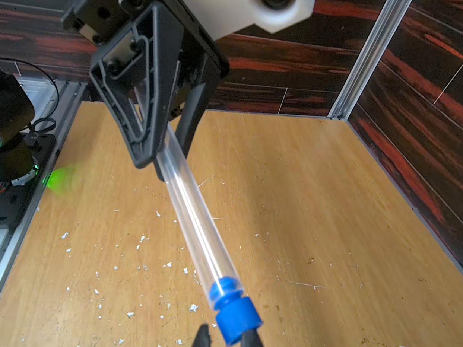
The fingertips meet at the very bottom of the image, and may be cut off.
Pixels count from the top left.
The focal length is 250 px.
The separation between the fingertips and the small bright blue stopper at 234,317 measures 10 millimeters.
